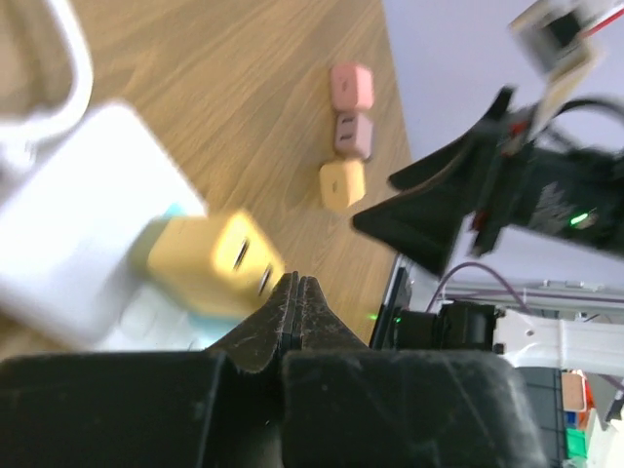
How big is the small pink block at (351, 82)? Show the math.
Real size ≈ 4.5 cm
Edge pixels: (351, 63), (353, 110)
Size in the image = √((353 − 351)² + (110 − 63)²) = 47 px
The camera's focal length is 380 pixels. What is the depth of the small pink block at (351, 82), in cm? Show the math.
Depth = focal length × real size ÷ size in the image = 380 × 4.5 ÷ 47 = 36.4 cm
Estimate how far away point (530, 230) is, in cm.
24.4
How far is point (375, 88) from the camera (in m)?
0.490
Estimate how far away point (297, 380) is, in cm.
3.3
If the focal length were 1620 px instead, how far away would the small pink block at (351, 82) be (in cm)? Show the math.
Depth = focal length × real size ÷ size in the image = 1620 × 4.5 ÷ 47 = 155.1 cm
